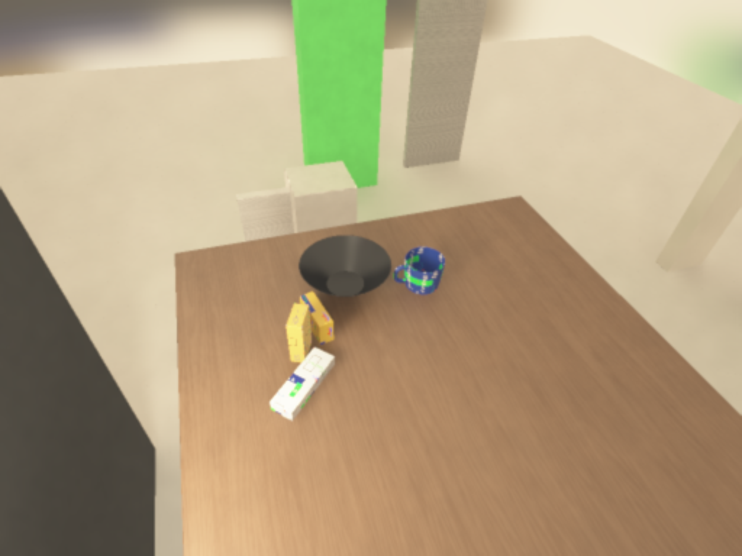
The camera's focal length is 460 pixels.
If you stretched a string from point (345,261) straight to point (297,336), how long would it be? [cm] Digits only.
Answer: 30.2
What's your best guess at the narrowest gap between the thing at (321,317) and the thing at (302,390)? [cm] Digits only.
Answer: 2.7
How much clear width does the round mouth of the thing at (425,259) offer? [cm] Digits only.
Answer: 8.8
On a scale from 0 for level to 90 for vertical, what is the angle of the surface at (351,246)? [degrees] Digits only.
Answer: 46
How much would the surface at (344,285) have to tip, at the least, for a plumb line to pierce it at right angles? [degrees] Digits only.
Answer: 0
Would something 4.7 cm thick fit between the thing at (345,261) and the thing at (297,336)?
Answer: Yes.
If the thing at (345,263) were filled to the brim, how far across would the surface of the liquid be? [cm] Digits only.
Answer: 20.5
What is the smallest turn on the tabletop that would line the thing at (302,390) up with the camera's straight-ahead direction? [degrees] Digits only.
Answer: 27
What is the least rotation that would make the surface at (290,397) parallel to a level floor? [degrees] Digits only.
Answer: 1
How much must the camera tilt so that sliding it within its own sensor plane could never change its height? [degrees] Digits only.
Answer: 47
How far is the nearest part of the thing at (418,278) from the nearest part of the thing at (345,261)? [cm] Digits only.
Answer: 1.2
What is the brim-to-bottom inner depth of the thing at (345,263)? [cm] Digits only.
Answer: 6.2
